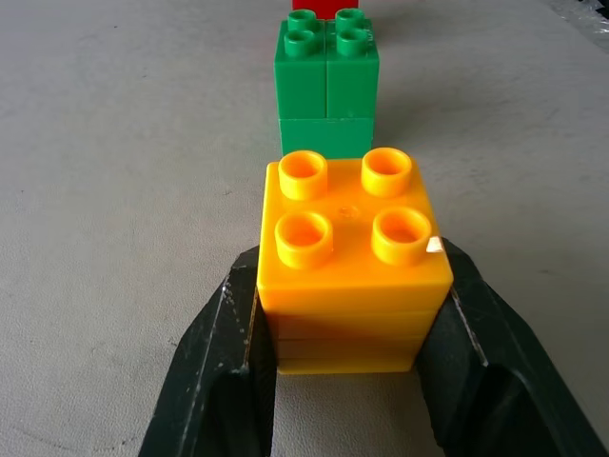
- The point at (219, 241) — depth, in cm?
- 11cm
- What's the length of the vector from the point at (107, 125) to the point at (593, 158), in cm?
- 19cm
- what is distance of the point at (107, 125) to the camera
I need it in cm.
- 16cm
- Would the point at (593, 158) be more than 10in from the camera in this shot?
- nope
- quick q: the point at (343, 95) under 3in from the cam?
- nope
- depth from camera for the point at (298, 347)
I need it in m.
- 0.08m
